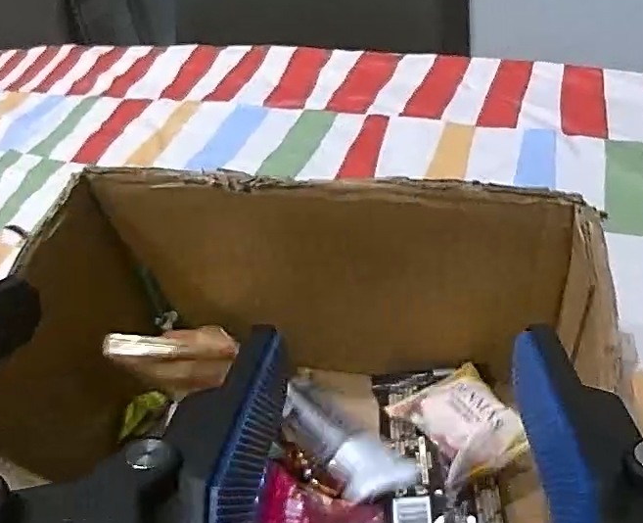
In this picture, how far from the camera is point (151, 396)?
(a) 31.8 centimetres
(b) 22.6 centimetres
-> (a)
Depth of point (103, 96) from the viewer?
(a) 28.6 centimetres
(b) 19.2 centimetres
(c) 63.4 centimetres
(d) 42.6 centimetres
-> (c)
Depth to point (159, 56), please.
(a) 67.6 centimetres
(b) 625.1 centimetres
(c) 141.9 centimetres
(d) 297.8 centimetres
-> (a)
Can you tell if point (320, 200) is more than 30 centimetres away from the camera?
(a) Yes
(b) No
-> (b)
